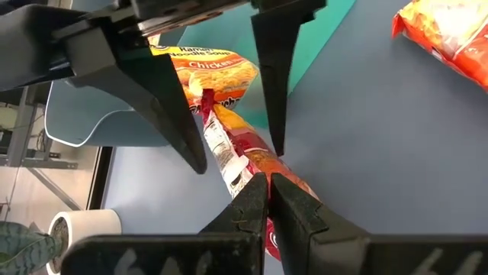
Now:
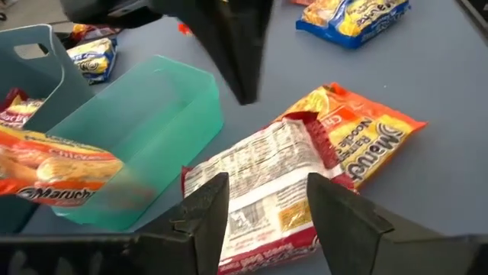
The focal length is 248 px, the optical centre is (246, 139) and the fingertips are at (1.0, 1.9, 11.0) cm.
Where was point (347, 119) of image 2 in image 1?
out of view
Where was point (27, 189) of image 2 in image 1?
[191, 107]
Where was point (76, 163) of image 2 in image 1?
[214, 72]
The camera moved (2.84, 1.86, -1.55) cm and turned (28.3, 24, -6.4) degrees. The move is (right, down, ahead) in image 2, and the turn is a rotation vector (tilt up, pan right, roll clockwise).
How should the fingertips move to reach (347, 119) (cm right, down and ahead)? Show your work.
Same point in image 1: out of view, so can't triangulate
Estimated depth: about 23.3 cm
Right of the camera = (x - centre x) * depth / focal length = (347 - 246) * 23.3 / 248 = 9.5 cm
Down from the camera = (y - centre y) * depth / focal length = (119 - 139) * 23.3 / 248 = -1.9 cm
From the fingertips = (right, down, depth) - fingertips = (9.5, -1.9, 23.3) - (1.0, 1.9, 11.0) = (8.5, -3.8, 12.3) cm
Between the fingers? no
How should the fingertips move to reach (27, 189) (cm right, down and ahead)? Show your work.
Same point in image 1: (191, 107)
Lens distortion: small
Corrected for the turn = (191, 107) rotated by (-28.3, -24, 6.4) degrees = (50, 228)
Disparity in y = 228 - 189 = 39 px
Pixels from centre = 228 - 139 = 89 px
Depth = (focal length * move down - pixels from centre * move ahead) / disparity = (248 * 1.86 - 89 * (-1.55)) / 39 = (461.28 - (-137.95)) / 39 = 599.23 / 39 = 15.4 cm
Right of the camera: about -13.8 cm
Down from the camera: about 3.1 cm
From the fingertips = (right, down, depth) - fingertips = (-13.8, 3.1, 15.4) - (1.0, 1.9, 11.0) = (-14.8, 1.2, 4.4) cm
Between the fingers? no
